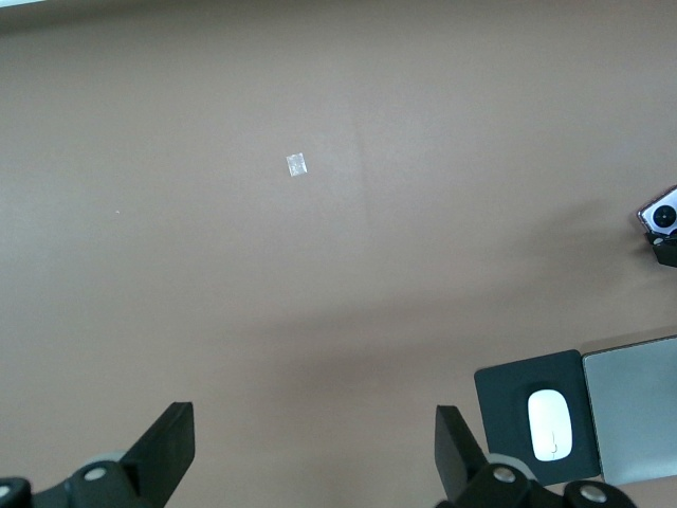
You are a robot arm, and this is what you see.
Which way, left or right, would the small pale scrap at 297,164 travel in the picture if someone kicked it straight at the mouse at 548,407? Right.
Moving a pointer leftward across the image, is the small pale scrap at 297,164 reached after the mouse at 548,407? Yes.
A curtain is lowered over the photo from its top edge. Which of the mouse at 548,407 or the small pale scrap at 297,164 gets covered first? The small pale scrap.
